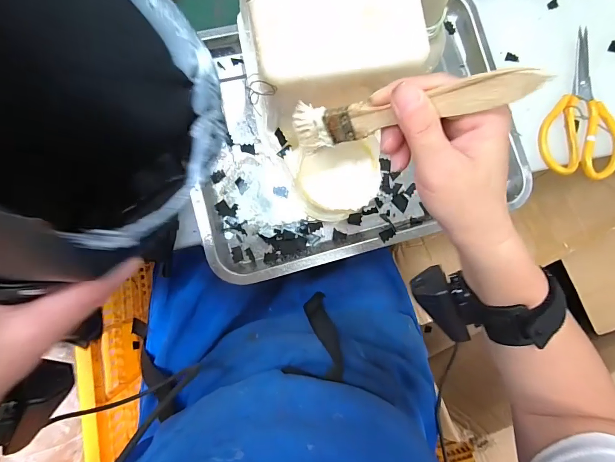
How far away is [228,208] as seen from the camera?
39.2cm

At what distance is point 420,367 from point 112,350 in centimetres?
48.3

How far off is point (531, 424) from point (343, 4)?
0.36 m

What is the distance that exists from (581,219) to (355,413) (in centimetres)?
56.1

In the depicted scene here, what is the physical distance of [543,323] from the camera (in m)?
0.23

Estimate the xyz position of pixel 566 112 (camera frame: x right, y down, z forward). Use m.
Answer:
(0.330, -0.151, 0.436)

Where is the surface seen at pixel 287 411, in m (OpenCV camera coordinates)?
(-0.015, 0.131, 0.248)

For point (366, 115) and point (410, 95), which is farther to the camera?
point (366, 115)

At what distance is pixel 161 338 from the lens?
437mm

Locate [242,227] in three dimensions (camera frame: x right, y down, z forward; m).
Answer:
(-0.075, -0.004, 0.393)

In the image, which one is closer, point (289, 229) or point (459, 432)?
point (289, 229)

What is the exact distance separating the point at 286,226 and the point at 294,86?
174mm

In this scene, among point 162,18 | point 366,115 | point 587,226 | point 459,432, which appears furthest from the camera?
point 587,226

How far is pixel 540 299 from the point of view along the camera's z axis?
9.10 inches

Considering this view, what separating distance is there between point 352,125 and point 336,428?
19.9 centimetres

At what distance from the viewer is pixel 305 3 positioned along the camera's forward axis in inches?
9.80

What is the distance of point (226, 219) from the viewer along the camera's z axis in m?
0.39

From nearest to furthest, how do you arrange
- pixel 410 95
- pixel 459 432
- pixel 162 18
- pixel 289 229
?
pixel 162 18, pixel 410 95, pixel 289 229, pixel 459 432

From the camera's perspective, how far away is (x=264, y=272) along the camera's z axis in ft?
1.21

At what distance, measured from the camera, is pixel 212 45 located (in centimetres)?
39.6

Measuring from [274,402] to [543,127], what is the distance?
44.8 cm

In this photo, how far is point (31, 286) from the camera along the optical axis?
0.485 feet

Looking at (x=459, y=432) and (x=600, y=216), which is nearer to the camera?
(x=459, y=432)
